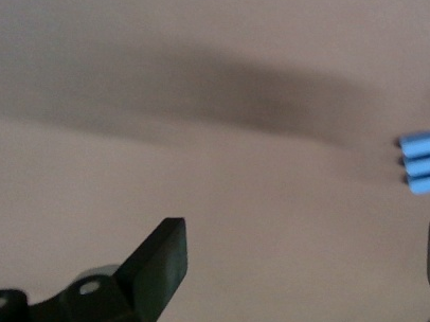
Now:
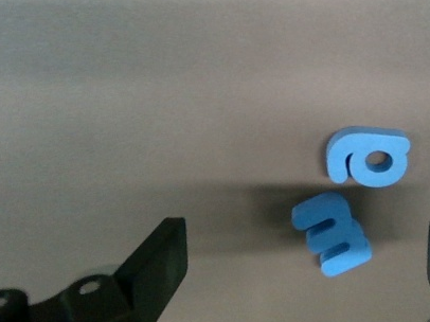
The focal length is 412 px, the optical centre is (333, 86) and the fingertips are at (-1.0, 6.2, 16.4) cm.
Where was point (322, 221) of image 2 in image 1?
[424, 153]
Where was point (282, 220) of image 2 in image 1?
[391, 145]
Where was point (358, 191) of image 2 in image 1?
out of view
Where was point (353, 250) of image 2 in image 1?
out of view
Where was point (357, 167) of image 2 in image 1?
out of view
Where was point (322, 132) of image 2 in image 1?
out of view
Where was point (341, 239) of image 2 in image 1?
out of view
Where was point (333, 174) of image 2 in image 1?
out of view
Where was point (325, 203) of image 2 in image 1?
out of view
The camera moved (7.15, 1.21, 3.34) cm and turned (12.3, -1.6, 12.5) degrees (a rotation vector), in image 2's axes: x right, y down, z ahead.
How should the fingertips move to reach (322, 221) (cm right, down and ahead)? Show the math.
Match in image 1: (424, 153)
Lens distortion: small
Corrected for the turn = (424, 153) rotated by (-12.3, 1.6, -12.5) degrees = (465, 224)
Shift in x = 465 - 322 = 143 px
Pixels from centre = 465 - 333 = 132 px
Depth = (focal length · move right - pixels from centre · move ahead) / shift = (412 · 7.15 - 132 · 3.34) / 143 = (2945.8 - 440.88) / 143 = 2504.92 / 143 = 17.5 cm
Right of the camera = (x - centre x) · depth / focal length = (322 - 333) · 17.5 / 412 = -0.5 cm
Down from the camera = (y - centre y) · depth / focal length = (221 - 86) · 17.5 / 412 = 5.7 cm
From the fingertips = (right, down, depth) - fingertips = (-0.5, 5.7, 17.5) - (-1.0, 6.2, 16.4) = (0.5, -0.5, 1.1) cm
Between the fingers? maybe
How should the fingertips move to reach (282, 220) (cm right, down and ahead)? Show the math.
Match in image 1: (391, 145)
Lens distortion: small
Corrected for the turn = (391, 145) rotated by (-12.3, 1.6, -12.5) degrees = (428, 223)
Shift in x = 428 - 282 = 146 px
Pixels from centre = 428 - 333 = 95 px
Depth = (focal length · move right - pixels from centre · move ahead) / shift = (412 · 7.15 - 95 · 3.34) / 146 = (2945.8 - 317.3) / 146 = 2628.5 / 146 = 18.0 cm
Right of the camera = (x - centre x) · depth / focal length = (282 - 333) · 18.0 / 412 = -2.2 cm
Down from the camera = (y - centre y) · depth / focal length = (220 - 86) · 18.0 / 412 = 5.9 cm
From the fingertips = (right, down, depth) - fingertips = (-2.2, 5.9, 18.0) - (-1.0, 6.2, 16.4) = (-1.2, -0.3, 1.6) cm
Between the fingers? no
